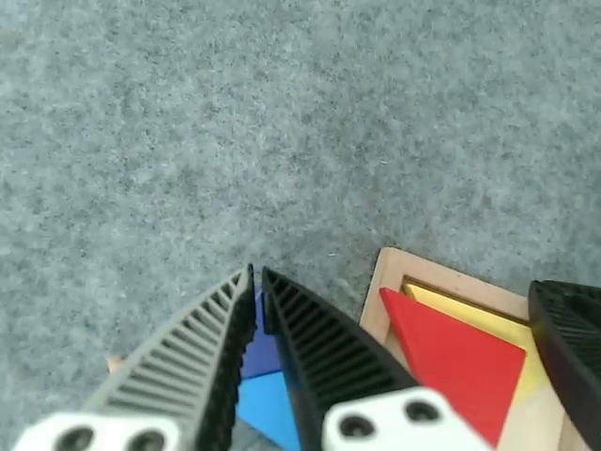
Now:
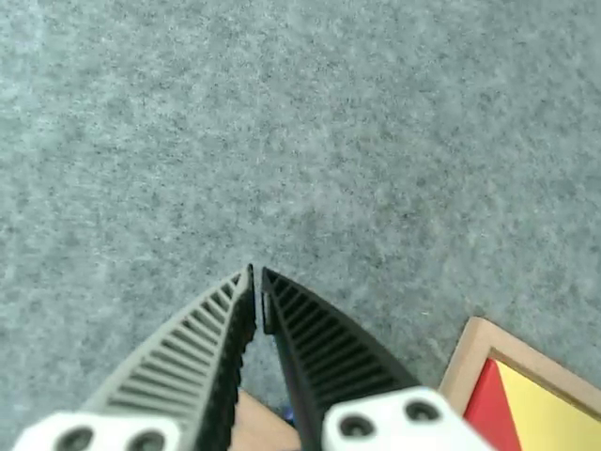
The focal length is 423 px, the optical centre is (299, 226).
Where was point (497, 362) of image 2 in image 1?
[412, 287]
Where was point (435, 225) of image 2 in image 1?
[330, 161]
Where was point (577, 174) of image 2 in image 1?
[477, 82]
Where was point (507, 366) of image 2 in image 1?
[425, 290]
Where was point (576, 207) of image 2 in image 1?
[480, 116]
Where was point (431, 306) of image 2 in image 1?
[337, 246]
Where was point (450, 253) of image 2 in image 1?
[350, 187]
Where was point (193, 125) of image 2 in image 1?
[37, 98]
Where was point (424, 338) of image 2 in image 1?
[334, 280]
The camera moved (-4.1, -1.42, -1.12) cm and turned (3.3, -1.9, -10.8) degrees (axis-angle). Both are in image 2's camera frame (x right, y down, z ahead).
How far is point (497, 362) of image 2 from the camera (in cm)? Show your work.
In image 1: (412, 287)
Lens distortion: small
Without the rotation = (412, 287) rotated by (-3.3, 1.9, 10.8) degrees = (412, 335)
Shift in x = 412 − 497 = -85 px
Pixels from centre = 412 − 299 = 113 px
Depth = (focal length × move right − pixels from centre × move ahead) / shift = (423 × (-4.1) − 113 × (-1.12)) / (-85) = (-1734.3 − (-126.56)) / (-85) = -1607.74 / (-85) = 18.9 cm
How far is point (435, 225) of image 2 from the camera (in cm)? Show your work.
In image 1: (330, 161)
Lens distortion: small
Without the rotation = (330, 161) rotated by (-3.3, 1.9, 10.8) degrees = (353, 194)
Shift in x = 353 − 435 = -82 px
Pixels from centre = 353 − 299 = 54 px
Depth = (focal length × move right − pixels from centre × move ahead) / shift = (423 × (-4.1) − 54 × (-1.12)) / (-82) = (-1734.3 − (-60.48)) / (-82) = -1673.82 / (-82) = 20.4 cm
